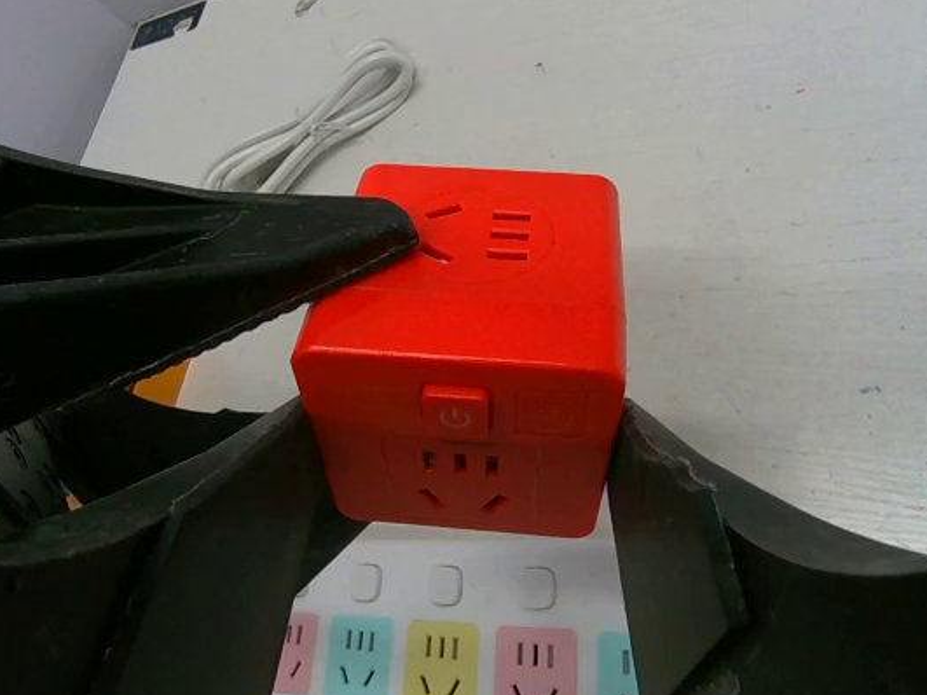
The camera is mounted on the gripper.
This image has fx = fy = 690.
Input: What's the minimum gripper opening that fits around the red cube plug at <460, 372>?
A. 5.6cm B. 1.3cm C. 2.6cm
Output: A
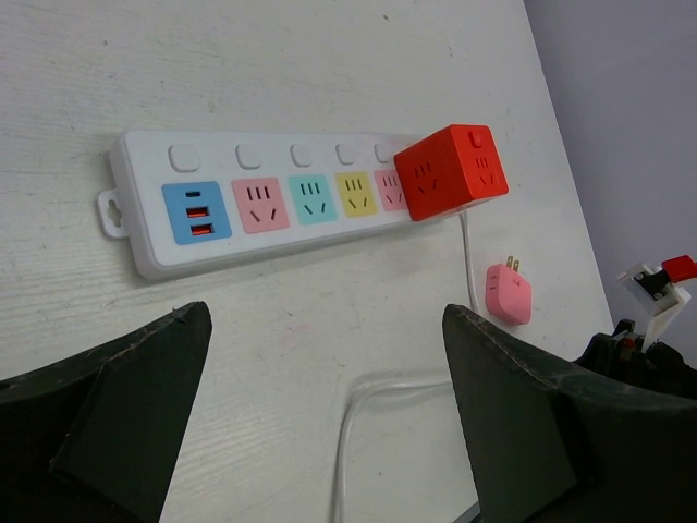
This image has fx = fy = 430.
Input: What's the minimum gripper opening that fits around the white power strip at <207, 201>?
A. 74.8cm B. 17.0cm C. 8.1cm D. 35.7cm
Output: C
